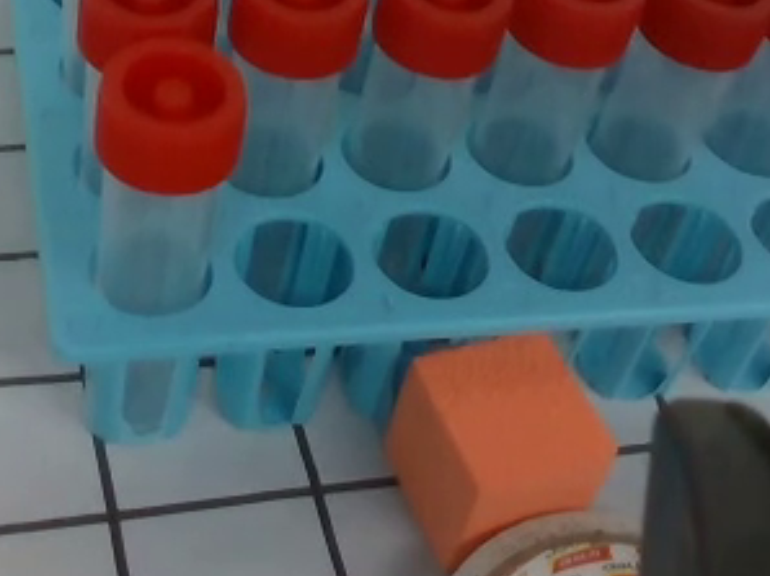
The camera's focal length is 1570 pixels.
<question>Tell me how wide the orange cube is.</question>
<answer>1.9 in wide.</answer>
<question>How far are the blue rack at (352, 275) and the orange cube at (497, 442) from each other?</question>
<answer>Around 1.9 in.</answer>
<question>How far is the blue rack from where the picture was taken?</question>
<answer>It's about 13.7 in away.</answer>
